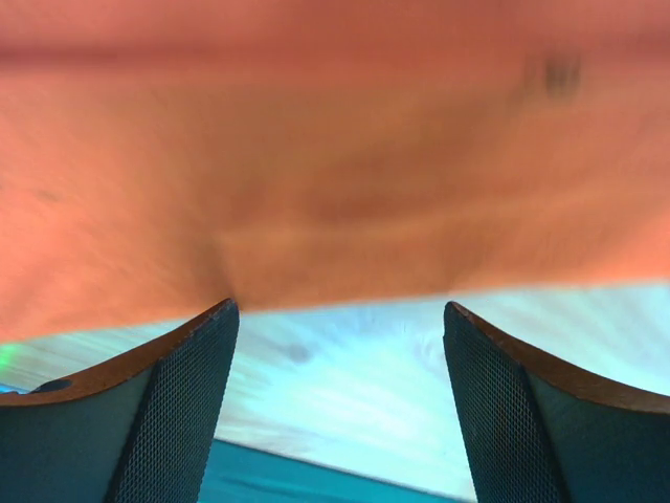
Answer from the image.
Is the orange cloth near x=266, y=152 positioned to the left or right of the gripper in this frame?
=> The orange cloth near x=266, y=152 is positioned to the gripper's left.
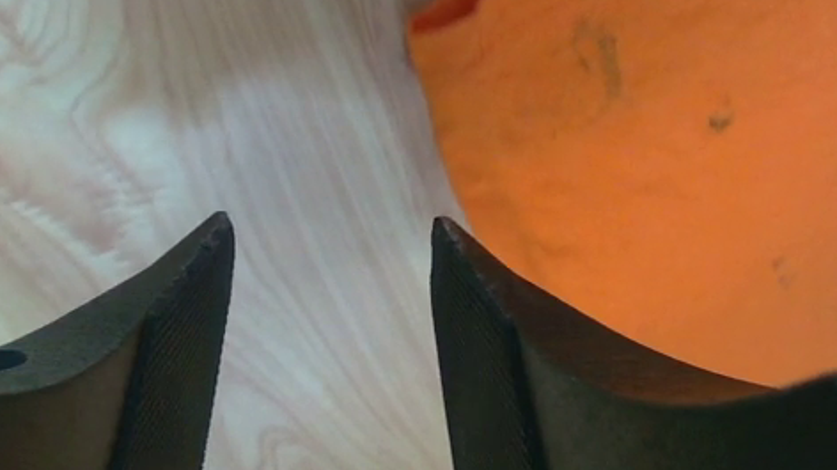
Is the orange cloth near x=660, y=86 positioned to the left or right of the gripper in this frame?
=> The orange cloth near x=660, y=86 is positioned to the gripper's right.
